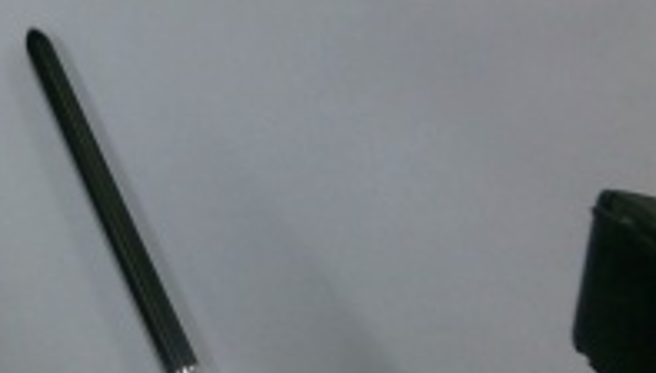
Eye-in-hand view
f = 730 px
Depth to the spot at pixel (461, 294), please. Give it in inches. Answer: 6.7 inches.
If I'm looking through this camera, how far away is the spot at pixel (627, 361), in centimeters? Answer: 9.3 centimeters.
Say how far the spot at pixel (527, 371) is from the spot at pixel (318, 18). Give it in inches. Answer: 4.0 inches.
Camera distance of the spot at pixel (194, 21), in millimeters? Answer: 196 millimeters.
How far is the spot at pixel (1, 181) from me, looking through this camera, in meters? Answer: 0.173 meters.
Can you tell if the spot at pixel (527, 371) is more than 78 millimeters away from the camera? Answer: Yes.
